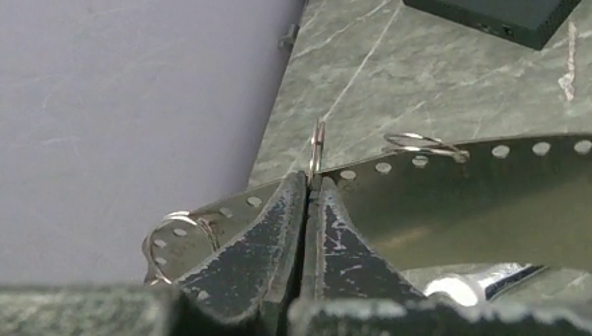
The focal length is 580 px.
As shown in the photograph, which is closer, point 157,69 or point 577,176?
point 577,176

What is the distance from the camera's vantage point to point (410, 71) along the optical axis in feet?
1.703

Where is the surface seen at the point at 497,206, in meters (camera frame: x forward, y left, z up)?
(0.159, -0.056, -0.011)

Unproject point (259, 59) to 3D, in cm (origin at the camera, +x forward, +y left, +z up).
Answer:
(62.0, 3.8, 11.7)

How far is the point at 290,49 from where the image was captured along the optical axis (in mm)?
653

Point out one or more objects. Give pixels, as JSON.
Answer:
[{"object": "keyring", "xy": [426, 147]}]

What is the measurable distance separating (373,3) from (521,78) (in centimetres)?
19.9

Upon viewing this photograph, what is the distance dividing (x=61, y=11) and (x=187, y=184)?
177mm

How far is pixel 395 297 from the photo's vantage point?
0.077 meters

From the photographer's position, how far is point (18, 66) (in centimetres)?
37.9

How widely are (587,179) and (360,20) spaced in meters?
0.466

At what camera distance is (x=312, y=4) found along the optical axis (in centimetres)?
64.2

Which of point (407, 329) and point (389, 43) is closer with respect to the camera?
point (407, 329)

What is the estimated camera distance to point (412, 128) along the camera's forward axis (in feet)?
1.590

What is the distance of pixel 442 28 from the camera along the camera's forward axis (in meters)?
0.528

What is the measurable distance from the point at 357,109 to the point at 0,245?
300 millimetres

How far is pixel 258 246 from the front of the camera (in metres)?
0.099

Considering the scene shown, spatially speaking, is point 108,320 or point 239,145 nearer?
point 108,320
